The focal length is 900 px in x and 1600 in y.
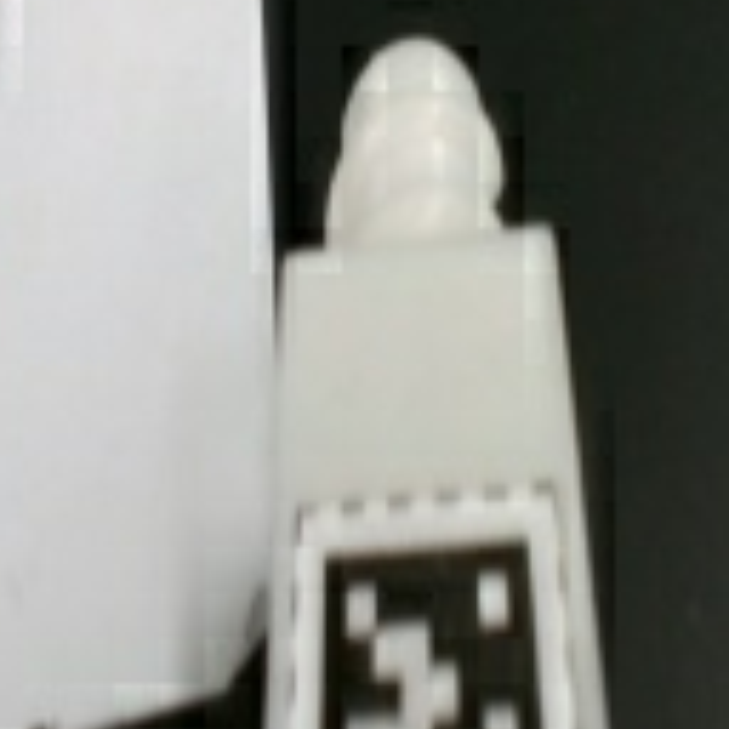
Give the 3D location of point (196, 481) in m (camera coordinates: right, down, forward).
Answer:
(-0.024, 0.009, 0.127)

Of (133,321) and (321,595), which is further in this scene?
(133,321)

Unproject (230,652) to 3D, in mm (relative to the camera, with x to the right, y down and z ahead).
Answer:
(-17, 21, 117)

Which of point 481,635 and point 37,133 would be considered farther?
point 37,133

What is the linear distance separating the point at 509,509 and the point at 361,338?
0.019 m

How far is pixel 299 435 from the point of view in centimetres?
9.1

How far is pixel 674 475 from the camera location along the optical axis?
121mm

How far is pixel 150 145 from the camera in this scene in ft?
0.502

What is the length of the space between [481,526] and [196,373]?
6.1cm

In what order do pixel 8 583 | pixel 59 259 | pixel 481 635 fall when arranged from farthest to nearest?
pixel 59 259 > pixel 8 583 > pixel 481 635

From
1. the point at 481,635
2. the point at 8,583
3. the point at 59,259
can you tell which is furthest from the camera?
the point at 59,259

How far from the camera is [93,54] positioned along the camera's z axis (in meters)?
0.162

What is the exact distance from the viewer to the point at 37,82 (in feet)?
0.527

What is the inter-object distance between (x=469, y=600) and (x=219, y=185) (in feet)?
0.259

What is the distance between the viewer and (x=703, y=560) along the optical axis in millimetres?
116

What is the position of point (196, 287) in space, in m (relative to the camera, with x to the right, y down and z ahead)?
(-0.026, -0.007, 0.140)

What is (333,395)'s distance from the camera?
92 mm

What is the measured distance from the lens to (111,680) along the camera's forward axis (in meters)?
0.117

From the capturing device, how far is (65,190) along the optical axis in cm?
15.1

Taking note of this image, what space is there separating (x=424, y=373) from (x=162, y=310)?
60 millimetres

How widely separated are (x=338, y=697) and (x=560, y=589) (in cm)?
2.1

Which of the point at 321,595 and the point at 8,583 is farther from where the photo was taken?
the point at 8,583
